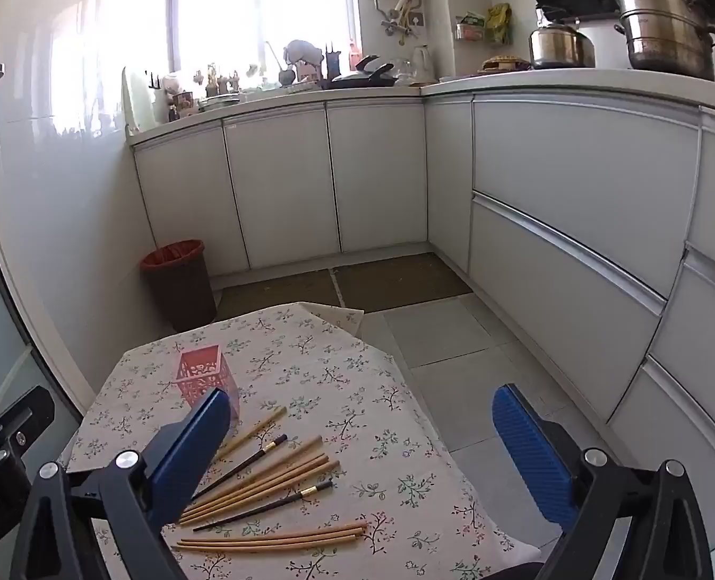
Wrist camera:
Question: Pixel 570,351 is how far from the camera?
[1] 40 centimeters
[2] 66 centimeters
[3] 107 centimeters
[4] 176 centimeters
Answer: 2

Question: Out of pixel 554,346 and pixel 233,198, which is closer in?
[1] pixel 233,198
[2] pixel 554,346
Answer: 2

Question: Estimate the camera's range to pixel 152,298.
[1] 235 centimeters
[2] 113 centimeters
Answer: 2

